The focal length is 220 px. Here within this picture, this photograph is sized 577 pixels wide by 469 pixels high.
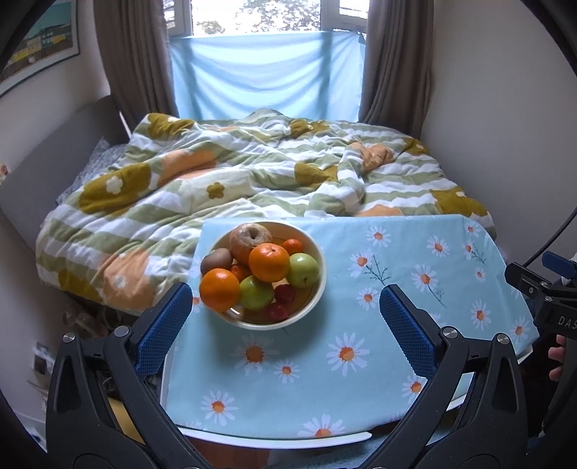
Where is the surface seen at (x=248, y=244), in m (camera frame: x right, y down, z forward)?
(-0.058, 0.035, 0.331)

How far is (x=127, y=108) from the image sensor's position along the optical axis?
1078 mm

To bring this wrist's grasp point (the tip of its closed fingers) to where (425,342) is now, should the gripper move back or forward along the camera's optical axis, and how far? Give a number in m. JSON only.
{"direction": "back", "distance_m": 0.067}

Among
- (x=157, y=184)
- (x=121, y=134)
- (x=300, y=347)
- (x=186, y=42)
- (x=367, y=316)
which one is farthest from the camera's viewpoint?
(x=121, y=134)

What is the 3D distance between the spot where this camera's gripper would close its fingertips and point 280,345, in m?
0.213

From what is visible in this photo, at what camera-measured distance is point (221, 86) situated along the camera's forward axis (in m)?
1.278

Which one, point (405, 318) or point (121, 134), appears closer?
point (405, 318)

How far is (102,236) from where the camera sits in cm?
58.5

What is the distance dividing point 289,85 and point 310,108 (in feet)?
0.751

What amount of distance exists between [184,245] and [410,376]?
636mm

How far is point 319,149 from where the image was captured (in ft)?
3.334

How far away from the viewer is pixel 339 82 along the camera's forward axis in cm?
130.1

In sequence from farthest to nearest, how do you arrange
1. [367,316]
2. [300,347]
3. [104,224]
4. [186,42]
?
[186,42] > [104,224] > [367,316] > [300,347]

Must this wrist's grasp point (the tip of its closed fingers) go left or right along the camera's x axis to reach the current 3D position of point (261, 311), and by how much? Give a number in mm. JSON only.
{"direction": "left", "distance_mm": 37}

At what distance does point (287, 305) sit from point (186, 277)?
13.97 inches

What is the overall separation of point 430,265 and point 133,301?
78.7 centimetres

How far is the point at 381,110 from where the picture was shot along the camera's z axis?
1.274 meters

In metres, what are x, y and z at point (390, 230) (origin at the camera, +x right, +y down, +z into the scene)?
(0.220, 0.020, 0.436)

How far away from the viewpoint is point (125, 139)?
119.1cm

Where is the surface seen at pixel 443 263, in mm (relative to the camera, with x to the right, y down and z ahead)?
(322, 87, 371)

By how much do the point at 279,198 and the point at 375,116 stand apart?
104.6cm

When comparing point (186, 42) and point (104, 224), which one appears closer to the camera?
point (104, 224)

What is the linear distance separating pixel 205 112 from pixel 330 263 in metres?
1.490

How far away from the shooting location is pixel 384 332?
291mm

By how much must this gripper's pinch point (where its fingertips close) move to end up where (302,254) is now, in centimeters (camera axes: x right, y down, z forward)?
(2.4, 1.7, 20.4)

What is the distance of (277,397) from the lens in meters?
0.230

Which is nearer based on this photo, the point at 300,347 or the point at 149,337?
the point at 149,337
